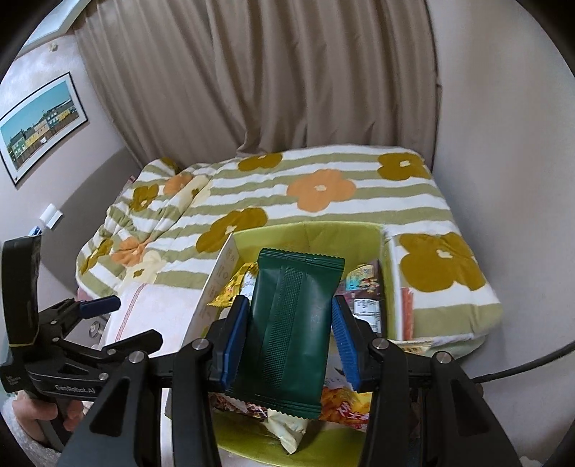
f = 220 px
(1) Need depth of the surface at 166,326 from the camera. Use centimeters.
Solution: 40.2
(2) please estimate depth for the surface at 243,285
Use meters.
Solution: 0.279
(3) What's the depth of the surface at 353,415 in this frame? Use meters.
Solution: 0.131
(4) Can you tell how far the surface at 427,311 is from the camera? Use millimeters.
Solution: 421
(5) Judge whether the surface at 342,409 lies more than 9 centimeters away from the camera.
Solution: yes
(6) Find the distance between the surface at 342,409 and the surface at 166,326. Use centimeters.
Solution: 41.0
